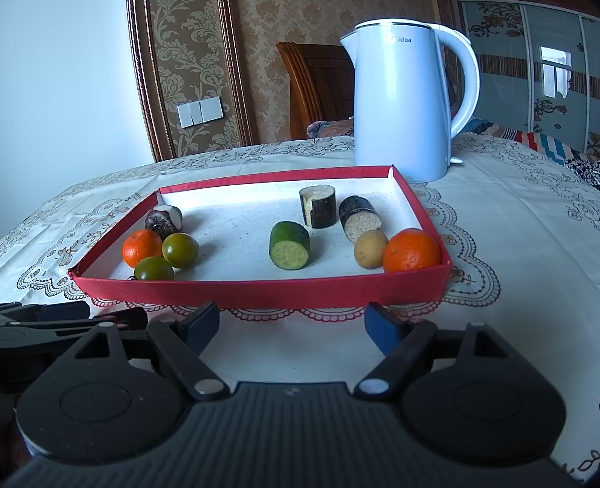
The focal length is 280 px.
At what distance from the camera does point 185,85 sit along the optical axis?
861 millimetres

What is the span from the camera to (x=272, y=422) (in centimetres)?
4.6

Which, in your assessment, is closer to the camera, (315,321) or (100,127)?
(315,321)

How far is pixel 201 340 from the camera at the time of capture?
0.346 ft

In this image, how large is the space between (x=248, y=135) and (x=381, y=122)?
2.874 feet

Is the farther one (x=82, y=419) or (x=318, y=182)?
(x=318, y=182)

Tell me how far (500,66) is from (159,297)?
3802mm

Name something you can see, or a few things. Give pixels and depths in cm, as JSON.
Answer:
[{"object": "red-walled tray", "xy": [263, 291], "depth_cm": 18.1}, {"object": "white electric kettle", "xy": [404, 97], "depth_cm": 32.0}, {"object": "small yellow-brown fruit", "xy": [370, 249], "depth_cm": 20.6}]

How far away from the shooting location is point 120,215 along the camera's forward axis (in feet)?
1.283

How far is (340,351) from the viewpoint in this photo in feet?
0.528

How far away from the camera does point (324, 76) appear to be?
1160mm

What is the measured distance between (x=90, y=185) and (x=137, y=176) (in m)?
0.213

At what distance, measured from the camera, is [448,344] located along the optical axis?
0.080 meters

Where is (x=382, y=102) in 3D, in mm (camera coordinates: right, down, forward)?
(113, -191, 336)

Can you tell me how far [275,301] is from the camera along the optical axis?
188 mm

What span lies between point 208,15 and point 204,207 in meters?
0.968

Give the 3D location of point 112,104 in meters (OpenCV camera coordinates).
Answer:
(-0.675, -0.500, 0.755)

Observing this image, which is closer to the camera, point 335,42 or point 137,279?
point 137,279
